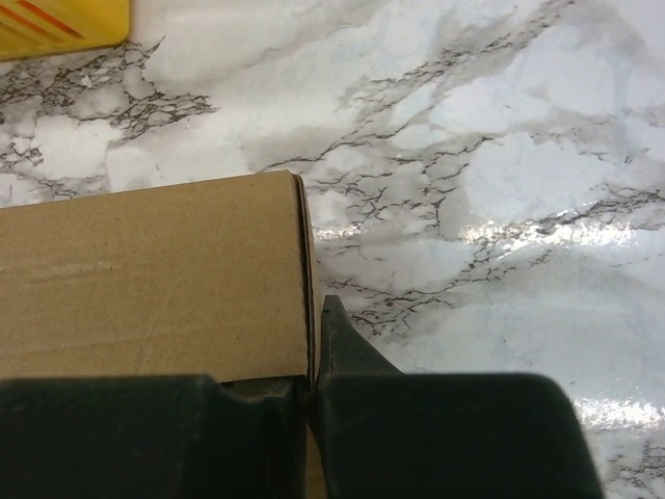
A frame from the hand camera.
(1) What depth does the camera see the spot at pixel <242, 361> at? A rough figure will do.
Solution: 8 cm.
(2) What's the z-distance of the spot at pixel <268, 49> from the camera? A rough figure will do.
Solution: 23 cm.
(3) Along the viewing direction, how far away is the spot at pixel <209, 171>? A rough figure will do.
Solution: 23 cm.
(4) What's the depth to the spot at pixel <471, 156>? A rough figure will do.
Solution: 20 cm.
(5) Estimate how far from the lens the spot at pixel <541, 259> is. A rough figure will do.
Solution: 19 cm.
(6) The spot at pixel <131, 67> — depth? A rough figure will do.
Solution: 25 cm.
